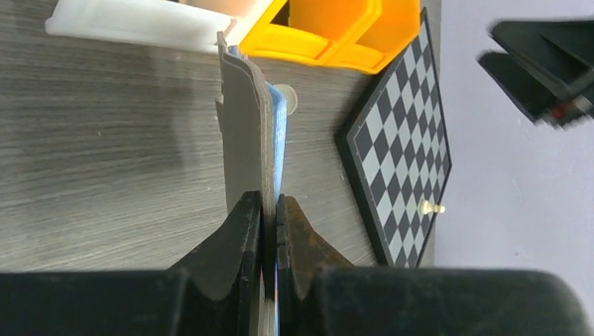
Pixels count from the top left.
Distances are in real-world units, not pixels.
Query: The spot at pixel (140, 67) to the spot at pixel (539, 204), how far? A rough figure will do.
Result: 719 mm
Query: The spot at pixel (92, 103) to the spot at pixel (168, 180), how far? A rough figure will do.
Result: 73 mm
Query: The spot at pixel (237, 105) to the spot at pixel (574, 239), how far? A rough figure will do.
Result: 769 mm
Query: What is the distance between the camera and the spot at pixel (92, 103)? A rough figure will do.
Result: 234 mm
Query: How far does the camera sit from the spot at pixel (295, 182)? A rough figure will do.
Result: 412 mm
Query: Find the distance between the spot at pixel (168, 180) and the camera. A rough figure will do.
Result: 284 mm
